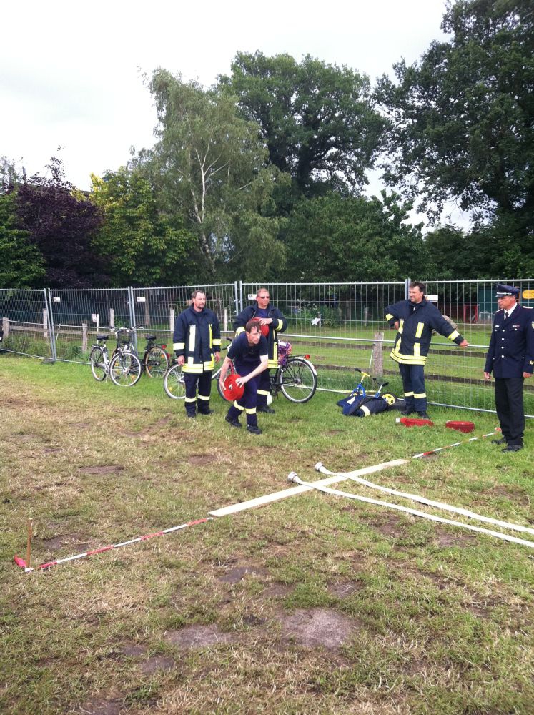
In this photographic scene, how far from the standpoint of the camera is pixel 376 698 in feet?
8.14

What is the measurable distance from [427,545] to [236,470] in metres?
2.35

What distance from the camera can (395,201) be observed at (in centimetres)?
3125

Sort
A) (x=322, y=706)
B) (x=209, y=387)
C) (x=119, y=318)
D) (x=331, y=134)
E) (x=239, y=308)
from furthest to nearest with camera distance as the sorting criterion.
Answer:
(x=331, y=134)
(x=119, y=318)
(x=239, y=308)
(x=209, y=387)
(x=322, y=706)

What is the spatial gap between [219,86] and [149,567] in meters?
38.0

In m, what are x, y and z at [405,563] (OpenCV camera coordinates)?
(0.91, 1.34, 3.68)

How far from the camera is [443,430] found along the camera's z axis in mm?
7230

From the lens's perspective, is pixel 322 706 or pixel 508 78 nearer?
pixel 322 706

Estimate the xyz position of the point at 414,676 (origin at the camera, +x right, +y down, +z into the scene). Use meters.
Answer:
(0.68, 1.47, 2.61)

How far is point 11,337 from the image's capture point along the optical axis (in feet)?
54.7

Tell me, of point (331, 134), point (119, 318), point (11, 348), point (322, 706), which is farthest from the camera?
point (331, 134)

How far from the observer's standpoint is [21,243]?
809 inches

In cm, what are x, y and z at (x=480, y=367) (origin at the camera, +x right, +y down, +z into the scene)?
(305, 14, 804)

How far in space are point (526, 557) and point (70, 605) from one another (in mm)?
2883

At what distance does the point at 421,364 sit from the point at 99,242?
20676mm

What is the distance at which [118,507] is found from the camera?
4.78m

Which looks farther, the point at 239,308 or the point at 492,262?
the point at 492,262

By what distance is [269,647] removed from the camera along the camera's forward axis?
9.36ft

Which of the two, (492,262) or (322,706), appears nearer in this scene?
(322,706)

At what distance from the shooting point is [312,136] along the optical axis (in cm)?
4294

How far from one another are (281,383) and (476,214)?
2999cm

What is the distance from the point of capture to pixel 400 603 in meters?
3.20

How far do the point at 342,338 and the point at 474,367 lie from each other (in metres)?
2.23
